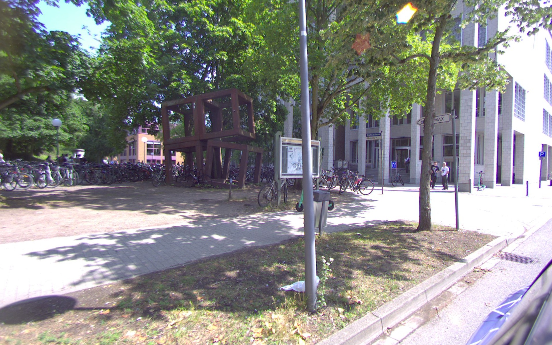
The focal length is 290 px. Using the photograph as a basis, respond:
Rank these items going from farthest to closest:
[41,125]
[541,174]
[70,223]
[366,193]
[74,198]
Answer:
[541,174], [41,125], [366,193], [74,198], [70,223]

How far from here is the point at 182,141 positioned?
14727 millimetres

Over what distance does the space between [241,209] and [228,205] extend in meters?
0.65

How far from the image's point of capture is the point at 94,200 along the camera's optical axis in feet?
29.3

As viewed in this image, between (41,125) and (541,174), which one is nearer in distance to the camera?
(41,125)

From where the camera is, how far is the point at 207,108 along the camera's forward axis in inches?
650

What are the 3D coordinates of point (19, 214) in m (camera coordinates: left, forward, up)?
(5.73, 6.48, -0.98)

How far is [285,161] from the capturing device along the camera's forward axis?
8971mm

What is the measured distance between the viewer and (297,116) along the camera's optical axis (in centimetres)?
3337

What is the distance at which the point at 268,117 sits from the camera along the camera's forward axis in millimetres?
18102

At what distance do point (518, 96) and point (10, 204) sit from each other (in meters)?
33.4

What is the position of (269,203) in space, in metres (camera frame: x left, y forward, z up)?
(0.09, 8.63, -1.00)

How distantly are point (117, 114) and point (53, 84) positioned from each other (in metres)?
11.0

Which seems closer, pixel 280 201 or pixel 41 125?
pixel 280 201

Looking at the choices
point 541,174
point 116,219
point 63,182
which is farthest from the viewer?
point 541,174

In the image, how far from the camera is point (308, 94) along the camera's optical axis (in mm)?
2892

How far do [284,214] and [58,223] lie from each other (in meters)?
5.13

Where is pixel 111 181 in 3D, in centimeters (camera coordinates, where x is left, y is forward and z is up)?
(963, 1705, -73)

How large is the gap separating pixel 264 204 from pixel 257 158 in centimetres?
663

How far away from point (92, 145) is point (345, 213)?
46450 millimetres

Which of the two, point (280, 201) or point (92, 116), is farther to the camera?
point (92, 116)

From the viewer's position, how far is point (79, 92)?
10.4 m

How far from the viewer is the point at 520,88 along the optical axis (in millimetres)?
25466
